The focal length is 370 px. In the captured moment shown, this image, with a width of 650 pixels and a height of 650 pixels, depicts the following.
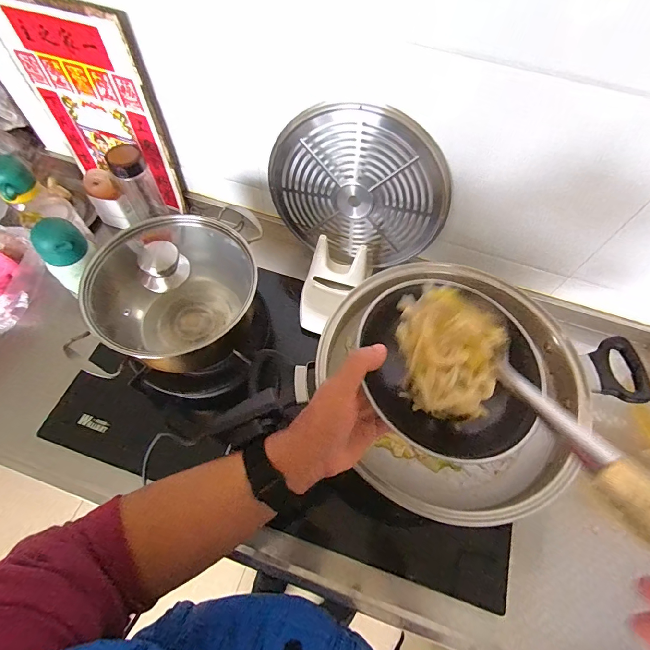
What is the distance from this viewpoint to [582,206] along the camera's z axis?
569 millimetres

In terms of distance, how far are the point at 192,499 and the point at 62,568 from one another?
9.4 cm

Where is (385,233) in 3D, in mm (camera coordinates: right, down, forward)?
(111, -168, 686)

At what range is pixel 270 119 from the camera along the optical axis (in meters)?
0.966

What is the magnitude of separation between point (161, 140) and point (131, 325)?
1.251 feet

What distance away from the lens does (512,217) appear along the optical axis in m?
0.615

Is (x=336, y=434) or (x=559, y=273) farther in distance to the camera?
(x=559, y=273)

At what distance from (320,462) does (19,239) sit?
76.6 centimetres

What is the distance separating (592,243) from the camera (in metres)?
0.605

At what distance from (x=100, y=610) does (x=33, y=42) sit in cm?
82.8

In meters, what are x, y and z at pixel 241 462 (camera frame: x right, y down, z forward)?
(-0.072, 0.118, 0.322)

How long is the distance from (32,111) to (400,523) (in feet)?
3.726

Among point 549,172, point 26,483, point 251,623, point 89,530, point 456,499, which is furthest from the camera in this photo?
point 26,483

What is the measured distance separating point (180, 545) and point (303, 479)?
0.109m

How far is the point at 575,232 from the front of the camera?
1.981ft

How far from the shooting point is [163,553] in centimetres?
29.6

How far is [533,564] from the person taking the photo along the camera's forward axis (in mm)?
543

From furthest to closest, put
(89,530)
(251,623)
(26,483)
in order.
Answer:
(26,483) → (251,623) → (89,530)

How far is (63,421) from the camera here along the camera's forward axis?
24.23 inches

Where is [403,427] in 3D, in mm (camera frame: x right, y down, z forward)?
(87, 114, 412)

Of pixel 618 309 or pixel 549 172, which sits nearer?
pixel 549 172

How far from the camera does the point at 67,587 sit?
0.867ft

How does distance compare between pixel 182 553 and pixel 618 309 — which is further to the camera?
pixel 618 309
